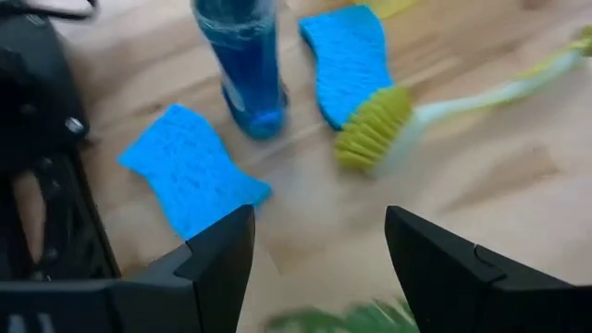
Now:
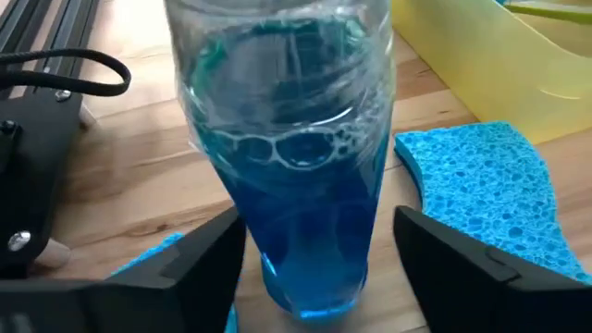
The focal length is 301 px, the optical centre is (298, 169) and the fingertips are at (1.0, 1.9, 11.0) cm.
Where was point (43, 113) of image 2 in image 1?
[29, 37]
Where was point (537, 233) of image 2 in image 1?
[376, 70]
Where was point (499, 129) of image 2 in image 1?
[360, 10]
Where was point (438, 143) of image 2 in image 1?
[324, 23]
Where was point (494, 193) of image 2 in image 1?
[355, 51]
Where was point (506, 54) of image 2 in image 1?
out of view
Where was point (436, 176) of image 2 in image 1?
[323, 45]
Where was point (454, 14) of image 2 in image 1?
out of view
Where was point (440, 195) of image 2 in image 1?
[325, 57]
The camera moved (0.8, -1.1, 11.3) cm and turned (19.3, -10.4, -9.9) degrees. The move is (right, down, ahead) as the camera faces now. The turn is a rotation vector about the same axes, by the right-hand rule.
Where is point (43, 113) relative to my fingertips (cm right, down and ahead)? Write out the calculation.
In image 1: (29, 37)
Lens distortion: small
With the camera's turn undone = (29, 37) rotated by (-19.3, 10.4, 9.9) degrees = (146, 124)
Disparity in x = 146 - 43 = 103 px
Pixels from centre = 146 - 298 = -152 px
Depth = (focal length × move right - pixels from centre × move ahead) / disparity = (301 × 0.8 - (-152) × 11.3) / 103 = (240.8 - (-1717.6)) / 103 = 1958.4 / 103 = 19.0 cm
Right of the camera ≈ -16.3 cm
Down from the camera ≈ -3.6 cm
Offset = (right, down, depth) - fingertips = (-16.3, -3.6, 19.0) - (1.0, 1.9, 11.0) = (-17.3, -5.5, 8.0) cm
If I closed now, would that point be between the fingertips? no
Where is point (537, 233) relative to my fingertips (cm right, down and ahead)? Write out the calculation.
In image 1: (376, 70)
Lens distortion: small
With the camera's turn undone = (376, 70) rotated by (-19.3, 10.4, 9.9) degrees = (441, 191)
Disparity in x = 441 - 537 = -96 px
Pixels from centre = 441 - 298 = 143 px
Depth = (focal length × move right - pixels from centre × move ahead) / disparity = (301 × 0.8 - 143 × 11.3) / (-96) = (240.8 - 1615.9) / (-96) = -1375.1 / (-96) = 14.3 cm
Right of the camera ≈ 11.5 cm
Down from the camera ≈ 3.1 cm
Offset = (right, down, depth) - fingertips = (11.5, 3.1, 14.3) - (1.0, 1.9, 11.0) = (10.5, 1.2, 3.3) cm
If I closed now, would that point be between the fingertips? no
